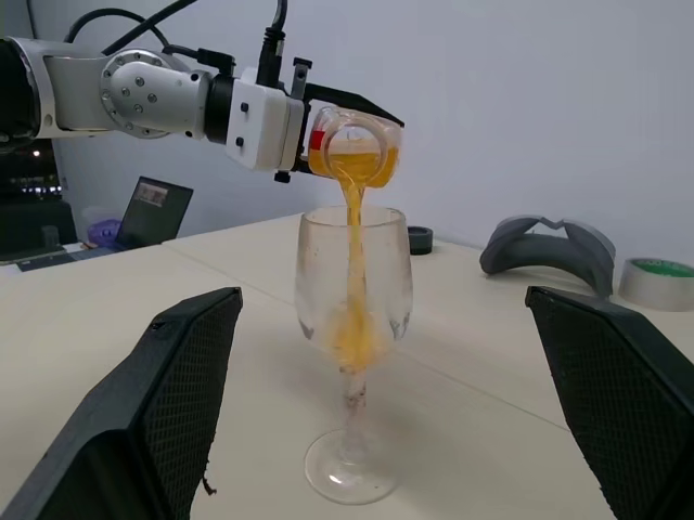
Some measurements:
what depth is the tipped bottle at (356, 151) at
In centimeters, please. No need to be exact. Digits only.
25

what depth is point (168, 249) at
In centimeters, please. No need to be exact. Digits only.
71

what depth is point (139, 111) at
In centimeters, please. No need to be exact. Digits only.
27

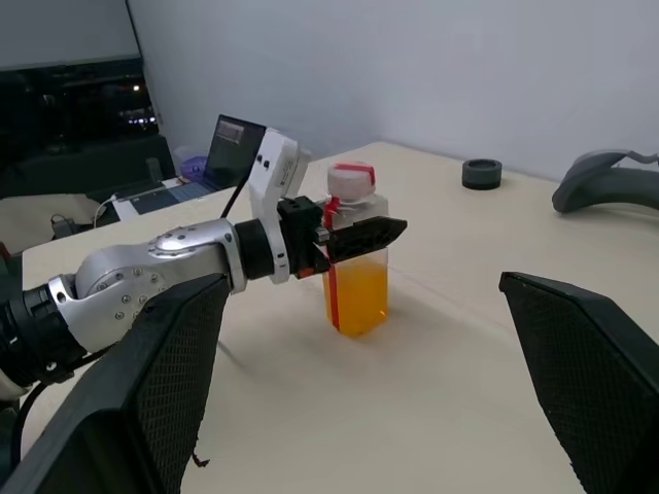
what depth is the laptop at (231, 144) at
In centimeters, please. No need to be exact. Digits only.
103

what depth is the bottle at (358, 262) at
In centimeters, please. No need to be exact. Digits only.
35

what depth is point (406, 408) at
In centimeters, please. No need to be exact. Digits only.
31

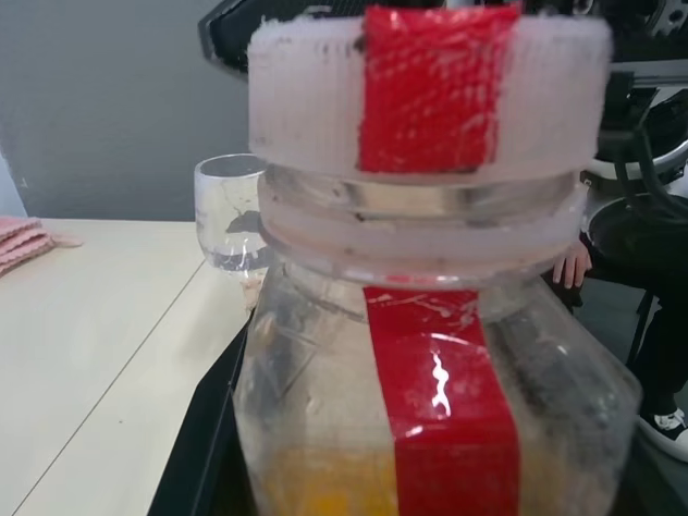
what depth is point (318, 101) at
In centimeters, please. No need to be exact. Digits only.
6

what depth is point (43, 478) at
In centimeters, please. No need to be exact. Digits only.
27

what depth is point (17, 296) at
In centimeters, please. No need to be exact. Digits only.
46

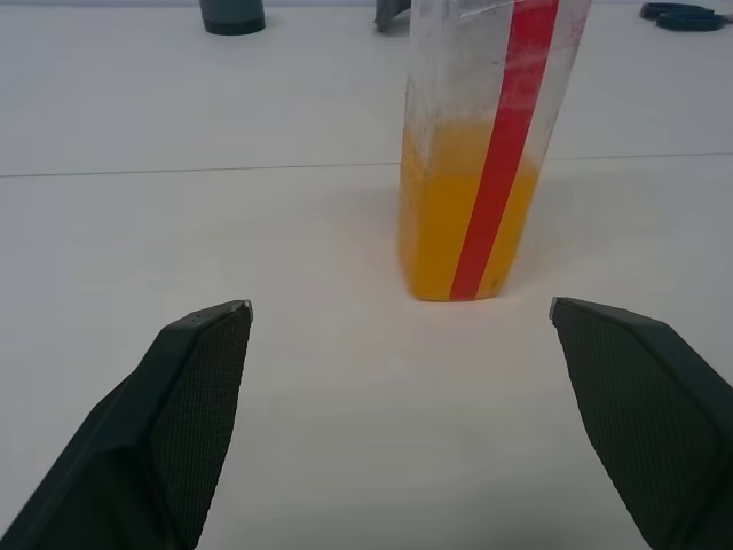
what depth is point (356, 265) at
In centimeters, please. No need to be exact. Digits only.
21

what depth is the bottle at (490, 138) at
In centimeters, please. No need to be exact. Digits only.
15

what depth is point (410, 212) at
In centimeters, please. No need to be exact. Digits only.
18

